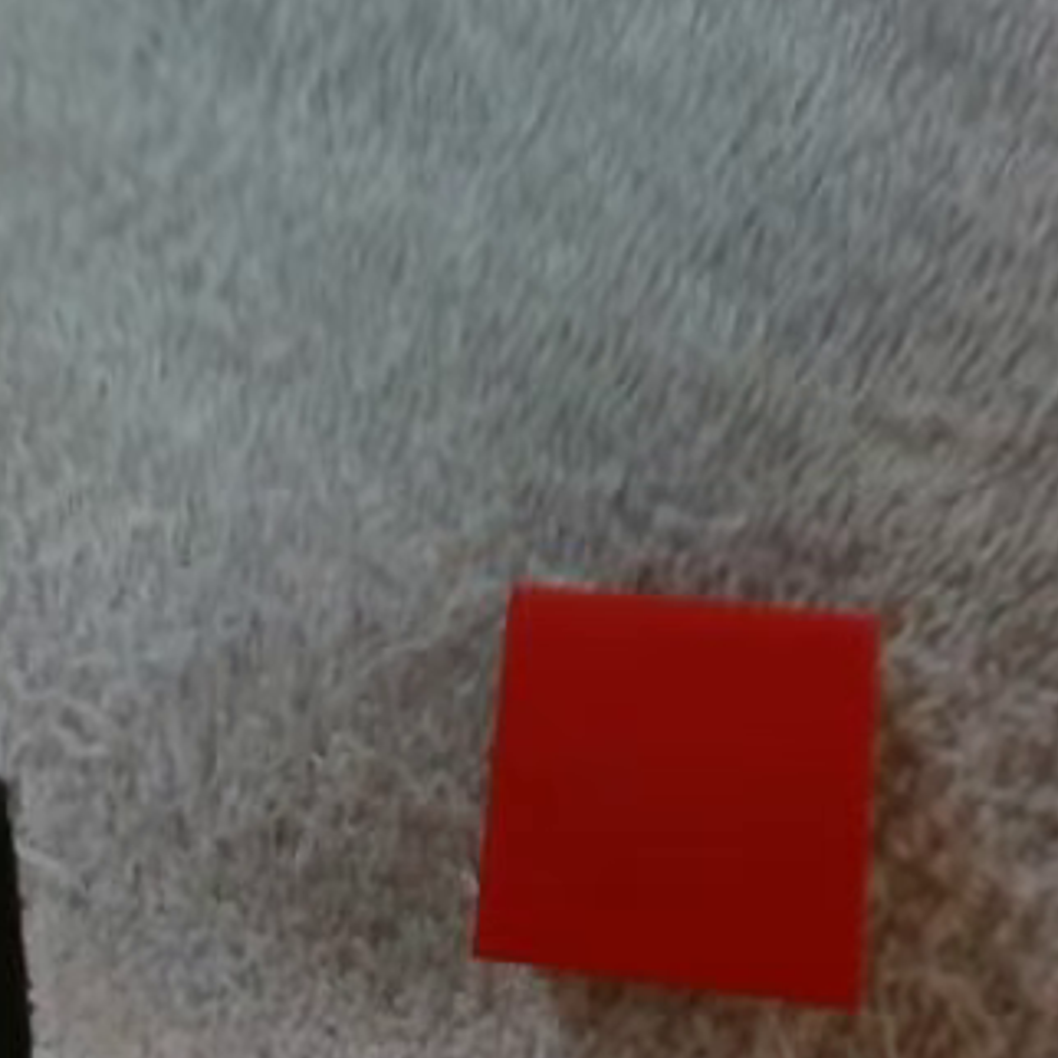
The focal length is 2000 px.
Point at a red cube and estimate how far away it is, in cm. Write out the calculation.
Position in the image: (678, 806)
Opposite edges: (490, 776), (870, 813)
Apparent span = sqrt((870 - 490)**2 + (813 - 776)**2) = 382 px
Real span ~ 3.7 cm
Distance from the camera = focal length * real span / apparent span = 2000 * 3.7 / 382 = 19.4 cm
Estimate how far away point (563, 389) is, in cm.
25.5
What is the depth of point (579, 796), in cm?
19.9
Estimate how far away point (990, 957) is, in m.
0.23
